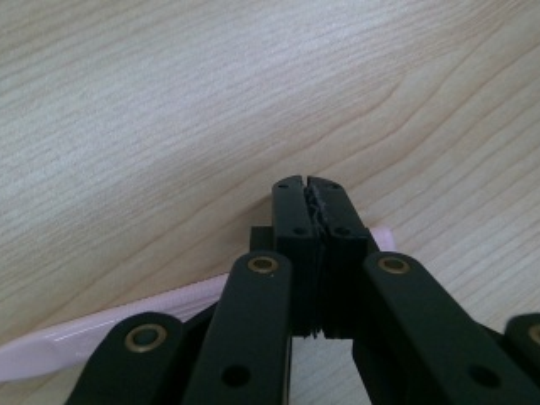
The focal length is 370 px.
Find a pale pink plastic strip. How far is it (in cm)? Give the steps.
Location: (58, 346)
Endpoints: (64, 323), (76, 363)
Size in the image = sqrt((76 - 64)^2 + (363 - 323)^2) = 42 px
True size ≈ 1.3 cm
Depth = focal length * true size / size in the image = 370 * 1.3 / 42 = 11.5 cm
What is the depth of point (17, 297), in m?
0.103
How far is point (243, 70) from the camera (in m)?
0.110
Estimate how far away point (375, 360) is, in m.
0.073
